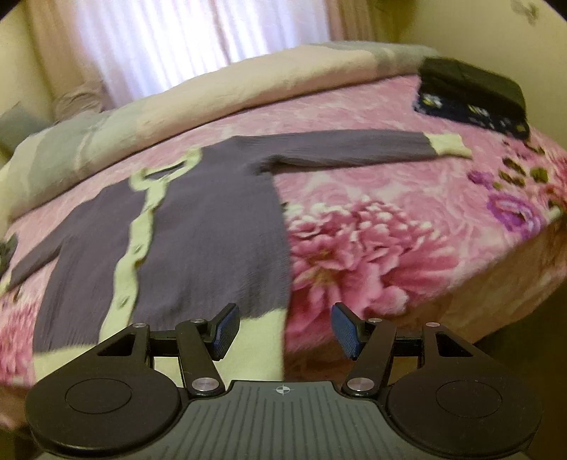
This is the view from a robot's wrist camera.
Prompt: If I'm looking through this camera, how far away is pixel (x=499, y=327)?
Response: Around 38.0 cm.

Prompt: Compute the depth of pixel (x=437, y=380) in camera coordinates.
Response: Around 5.3 cm.

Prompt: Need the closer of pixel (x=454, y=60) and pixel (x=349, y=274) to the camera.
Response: Pixel (x=349, y=274).

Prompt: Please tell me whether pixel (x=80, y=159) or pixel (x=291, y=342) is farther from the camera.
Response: Pixel (x=80, y=159).

